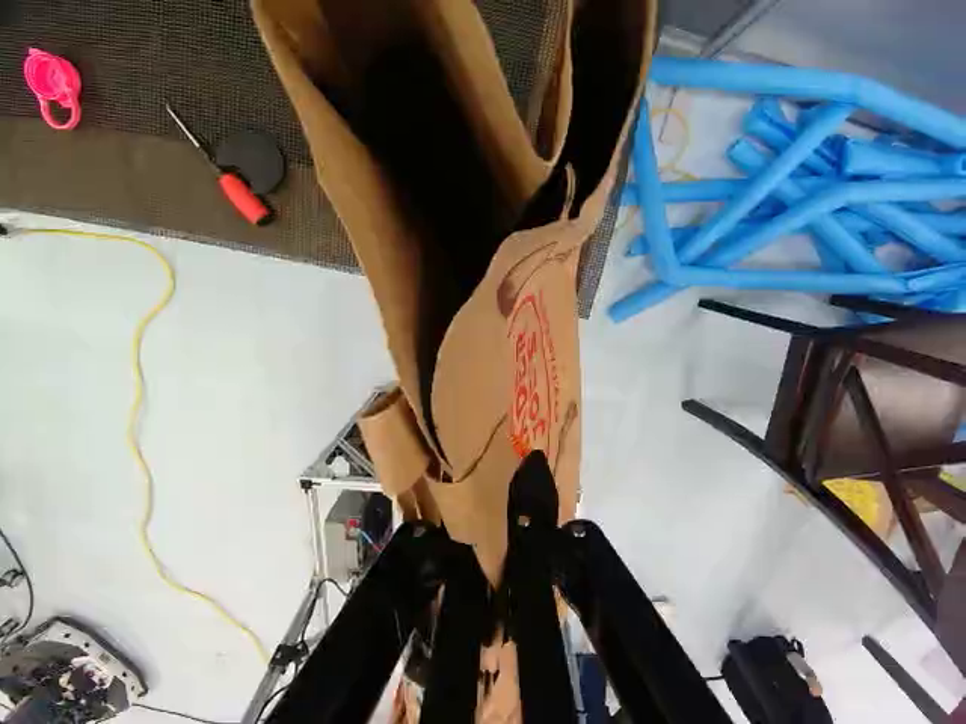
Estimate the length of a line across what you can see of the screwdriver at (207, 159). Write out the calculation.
Actual span ~ 16.2 cm
Edges: (175, 123), (264, 222)
Apparent span = sqrt((264 - 175)**2 + (222 - 123)**2) = 133 px
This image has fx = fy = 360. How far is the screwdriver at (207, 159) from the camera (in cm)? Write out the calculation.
Depth = focal length * actual span / apparent span = 360 * 16.2 / 133 = 43.8 cm
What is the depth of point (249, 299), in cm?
112.2
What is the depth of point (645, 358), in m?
1.236
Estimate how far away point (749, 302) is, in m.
1.186
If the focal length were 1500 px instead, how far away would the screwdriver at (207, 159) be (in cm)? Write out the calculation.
Depth = focal length * actual span / apparent span = 1500 * 16.2 / 133 = 182.7 cm
